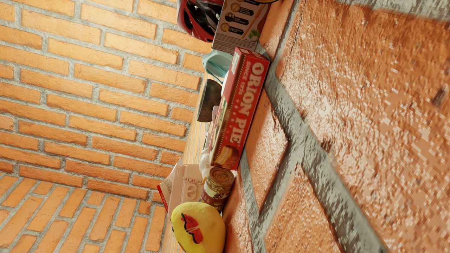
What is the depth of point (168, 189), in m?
0.940
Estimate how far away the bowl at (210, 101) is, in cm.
118.9
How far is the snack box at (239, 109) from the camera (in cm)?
67.3
